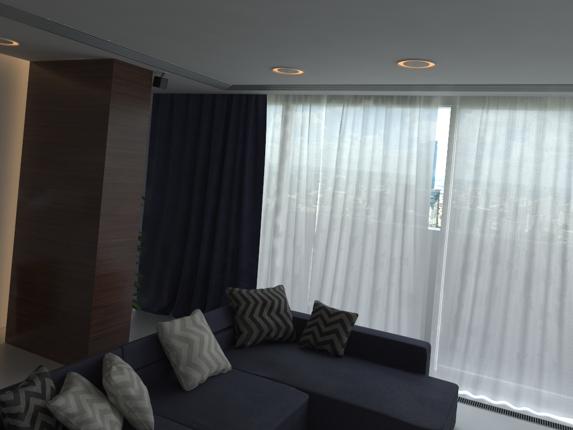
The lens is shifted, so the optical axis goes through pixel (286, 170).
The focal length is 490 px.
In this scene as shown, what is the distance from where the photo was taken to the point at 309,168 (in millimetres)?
5037

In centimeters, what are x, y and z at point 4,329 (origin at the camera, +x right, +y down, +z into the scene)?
(-261, 147, 457)

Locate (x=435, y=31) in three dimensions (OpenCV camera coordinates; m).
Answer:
(0.77, -0.72, 2.55)

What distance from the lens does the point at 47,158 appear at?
4.31 meters

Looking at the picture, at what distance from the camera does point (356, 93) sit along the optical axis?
463cm

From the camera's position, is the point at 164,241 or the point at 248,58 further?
the point at 164,241

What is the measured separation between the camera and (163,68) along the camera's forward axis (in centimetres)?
422

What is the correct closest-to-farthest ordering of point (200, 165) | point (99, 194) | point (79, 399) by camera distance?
point (79, 399) → point (99, 194) → point (200, 165)

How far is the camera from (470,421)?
12.3 ft

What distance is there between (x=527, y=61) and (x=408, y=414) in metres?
2.31

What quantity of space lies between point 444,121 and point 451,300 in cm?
161

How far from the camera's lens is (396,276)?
4.63 meters

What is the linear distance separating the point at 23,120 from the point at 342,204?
10.2 ft

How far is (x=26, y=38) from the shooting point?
11.7 feet

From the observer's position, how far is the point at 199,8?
2518 millimetres

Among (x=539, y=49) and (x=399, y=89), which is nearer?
(x=539, y=49)

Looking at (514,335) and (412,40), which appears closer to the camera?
(412,40)

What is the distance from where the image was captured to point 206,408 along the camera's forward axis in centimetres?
294

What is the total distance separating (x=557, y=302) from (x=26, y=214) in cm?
455

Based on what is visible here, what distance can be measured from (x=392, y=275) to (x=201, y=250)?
6.90 feet

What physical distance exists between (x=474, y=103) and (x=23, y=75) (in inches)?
161

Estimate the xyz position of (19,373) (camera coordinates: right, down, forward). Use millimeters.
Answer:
(-2097, 1590, 3888)

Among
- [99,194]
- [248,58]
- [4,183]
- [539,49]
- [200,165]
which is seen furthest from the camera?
[200,165]
